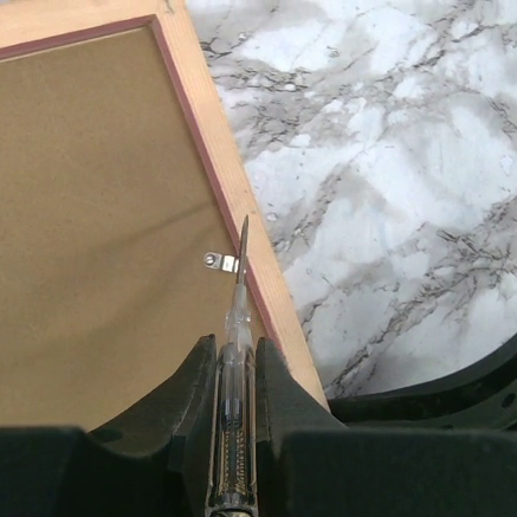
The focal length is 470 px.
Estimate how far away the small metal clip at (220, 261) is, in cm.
23.5
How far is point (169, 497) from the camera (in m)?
0.06
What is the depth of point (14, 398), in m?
0.20
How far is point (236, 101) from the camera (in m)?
0.24
